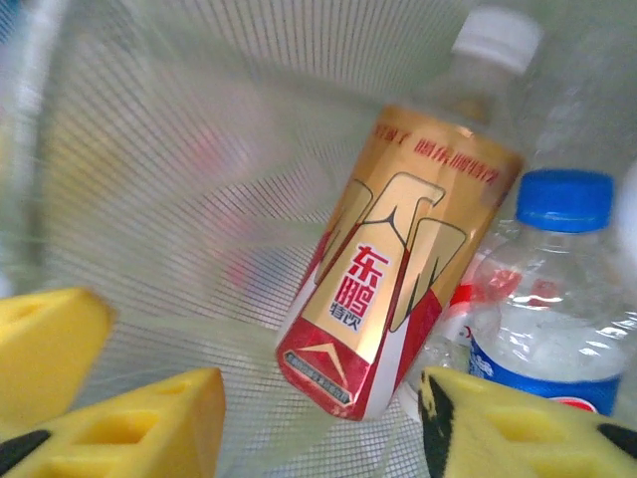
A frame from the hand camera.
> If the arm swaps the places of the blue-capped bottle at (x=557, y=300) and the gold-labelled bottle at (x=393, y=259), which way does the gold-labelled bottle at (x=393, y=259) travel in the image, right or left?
Right
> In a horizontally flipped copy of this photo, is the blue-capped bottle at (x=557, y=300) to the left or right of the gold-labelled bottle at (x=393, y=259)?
Left
